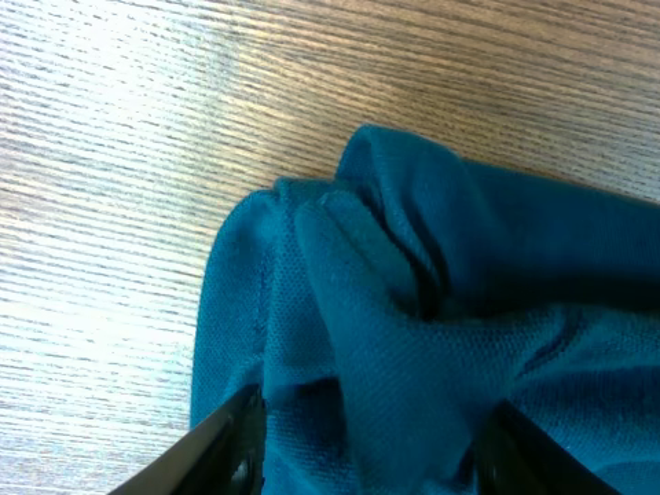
the blue cloth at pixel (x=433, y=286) left/right of gripper = right
the blue cloth offset above or below gripper aim (wrist camera) = up 1 cm
axial distance tip to the blue cloth = 3 cm
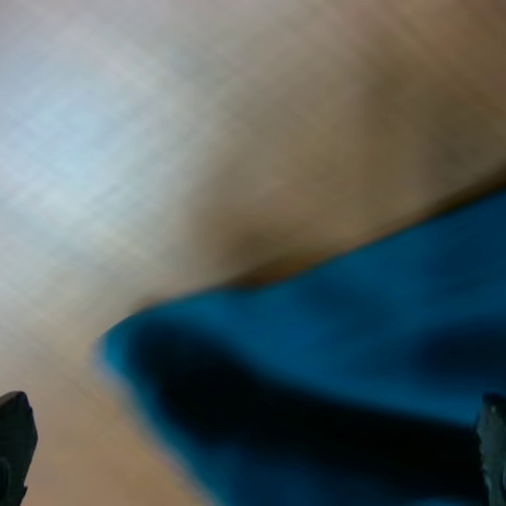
the blue cloth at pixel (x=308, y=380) left/right of gripper = right
axial distance tip to the blue cloth = 4 cm
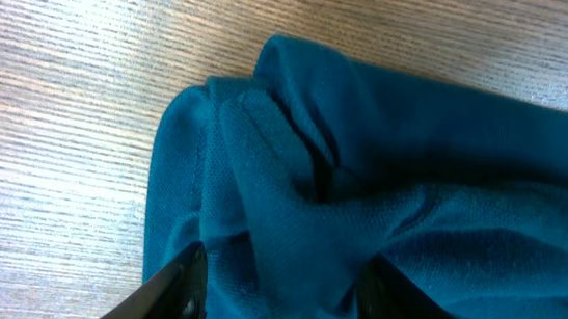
the blue cloth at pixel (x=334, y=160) left/right of gripper = right
axial distance tip to the blue cloth = 4 cm
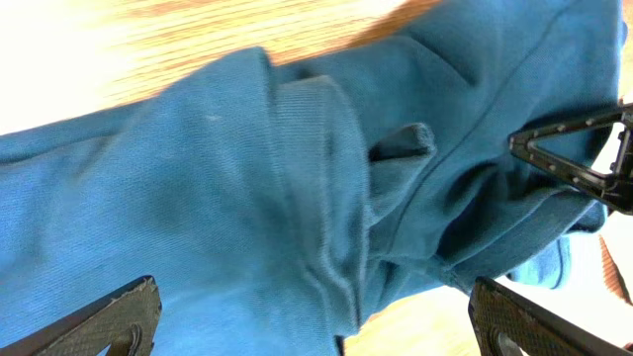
the blue cloth at pixel (x=280, y=207) left/right of gripper = left
axial distance tip to the blue cloth at pixel (x=280, y=207) = 5 cm
